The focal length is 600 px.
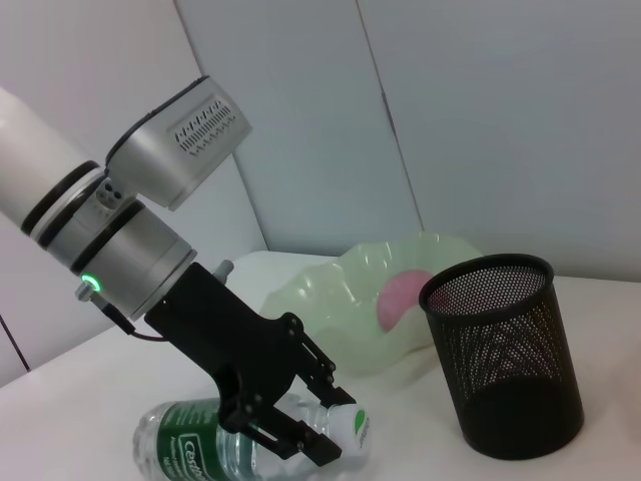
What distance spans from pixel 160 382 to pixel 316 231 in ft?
1.11

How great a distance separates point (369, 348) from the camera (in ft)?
1.64

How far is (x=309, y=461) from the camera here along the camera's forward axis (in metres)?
0.43

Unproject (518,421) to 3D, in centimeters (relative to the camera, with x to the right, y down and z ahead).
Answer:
(11.4, 10.7, 36.5)

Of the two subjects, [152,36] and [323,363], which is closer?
[323,363]

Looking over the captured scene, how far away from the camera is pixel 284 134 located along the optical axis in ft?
2.78

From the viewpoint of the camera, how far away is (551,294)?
35.5cm

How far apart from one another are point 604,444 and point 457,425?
0.313 feet

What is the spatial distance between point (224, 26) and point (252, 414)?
2.116 ft

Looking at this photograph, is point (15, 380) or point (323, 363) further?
point (15, 380)

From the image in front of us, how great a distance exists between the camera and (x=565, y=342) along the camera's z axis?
37.3 cm

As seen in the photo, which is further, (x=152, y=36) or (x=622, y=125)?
(x=152, y=36)

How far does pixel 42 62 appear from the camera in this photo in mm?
812

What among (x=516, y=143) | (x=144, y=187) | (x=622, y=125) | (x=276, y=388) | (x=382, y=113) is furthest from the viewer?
(x=382, y=113)

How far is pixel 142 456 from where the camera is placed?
449 mm

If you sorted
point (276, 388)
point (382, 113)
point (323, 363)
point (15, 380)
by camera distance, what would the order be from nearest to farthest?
1. point (276, 388)
2. point (323, 363)
3. point (382, 113)
4. point (15, 380)

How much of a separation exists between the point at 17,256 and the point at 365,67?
521 mm

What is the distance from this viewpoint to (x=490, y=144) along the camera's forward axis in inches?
22.95

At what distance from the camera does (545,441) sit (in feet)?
1.21

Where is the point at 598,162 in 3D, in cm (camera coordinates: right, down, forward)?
(22.5, -6.6, 50.8)

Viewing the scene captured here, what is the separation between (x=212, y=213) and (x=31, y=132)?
65.0 cm

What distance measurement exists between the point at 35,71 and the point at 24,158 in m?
0.57

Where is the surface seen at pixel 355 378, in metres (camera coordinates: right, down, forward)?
(0.024, 0.118, 0.526)
